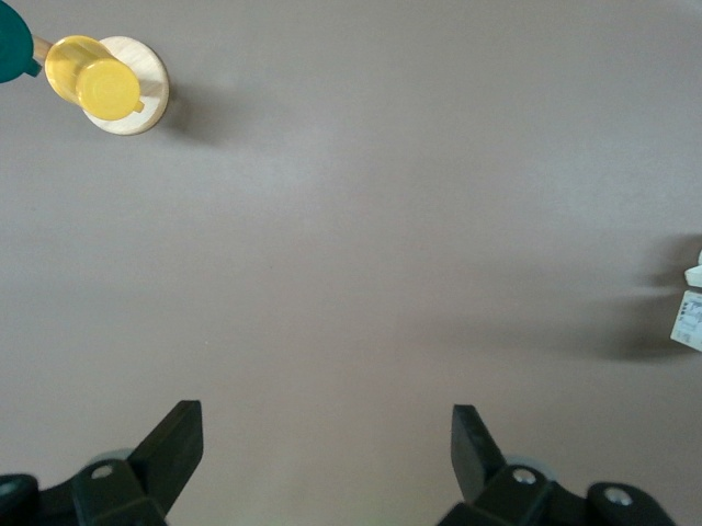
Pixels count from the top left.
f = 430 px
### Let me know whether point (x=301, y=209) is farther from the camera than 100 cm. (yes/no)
no

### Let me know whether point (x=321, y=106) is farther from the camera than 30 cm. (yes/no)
yes

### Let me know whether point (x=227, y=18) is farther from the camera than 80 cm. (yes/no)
no

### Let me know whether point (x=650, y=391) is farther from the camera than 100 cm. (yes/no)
no

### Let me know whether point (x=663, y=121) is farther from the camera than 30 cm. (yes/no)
yes

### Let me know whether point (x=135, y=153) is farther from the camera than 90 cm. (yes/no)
no

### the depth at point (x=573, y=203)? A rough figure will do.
about 58 cm

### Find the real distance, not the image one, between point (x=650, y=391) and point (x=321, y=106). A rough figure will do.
about 62 cm

